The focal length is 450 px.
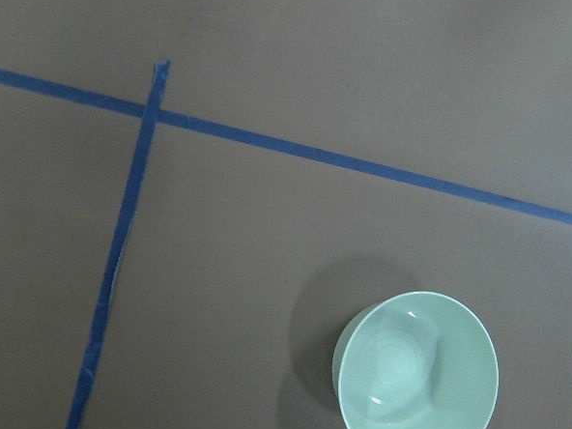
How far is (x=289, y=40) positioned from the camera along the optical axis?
34.5cm

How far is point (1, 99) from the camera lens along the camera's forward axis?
0.294 metres

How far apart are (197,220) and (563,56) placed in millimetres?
358

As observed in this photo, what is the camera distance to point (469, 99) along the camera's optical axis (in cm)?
37.7

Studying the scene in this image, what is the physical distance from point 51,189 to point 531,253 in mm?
372

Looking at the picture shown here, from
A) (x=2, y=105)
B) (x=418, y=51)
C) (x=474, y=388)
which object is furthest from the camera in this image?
(x=418, y=51)

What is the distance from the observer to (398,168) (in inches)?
13.99

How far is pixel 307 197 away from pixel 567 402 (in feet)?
0.921

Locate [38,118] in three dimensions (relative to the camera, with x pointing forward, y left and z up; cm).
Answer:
(29.9, 16.3, 6.3)

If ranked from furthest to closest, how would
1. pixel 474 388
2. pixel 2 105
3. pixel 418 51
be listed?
1. pixel 418 51
2. pixel 474 388
3. pixel 2 105

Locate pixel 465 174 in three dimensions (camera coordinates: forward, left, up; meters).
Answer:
(0.368, -0.147, 0.033)

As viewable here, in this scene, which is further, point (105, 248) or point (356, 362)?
point (356, 362)

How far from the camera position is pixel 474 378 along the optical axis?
12.49 inches

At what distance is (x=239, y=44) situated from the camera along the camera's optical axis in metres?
0.336

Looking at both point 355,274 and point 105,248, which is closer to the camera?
point 105,248

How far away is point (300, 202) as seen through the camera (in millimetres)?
334

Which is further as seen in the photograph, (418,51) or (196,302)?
(418,51)

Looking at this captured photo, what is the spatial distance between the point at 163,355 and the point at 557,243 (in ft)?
1.088

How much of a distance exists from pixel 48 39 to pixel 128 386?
238 millimetres

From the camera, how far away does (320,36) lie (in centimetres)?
35.1

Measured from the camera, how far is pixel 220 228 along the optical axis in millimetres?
319

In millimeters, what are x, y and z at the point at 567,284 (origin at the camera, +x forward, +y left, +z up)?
(381, -241, -60)

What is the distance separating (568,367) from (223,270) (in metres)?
0.302
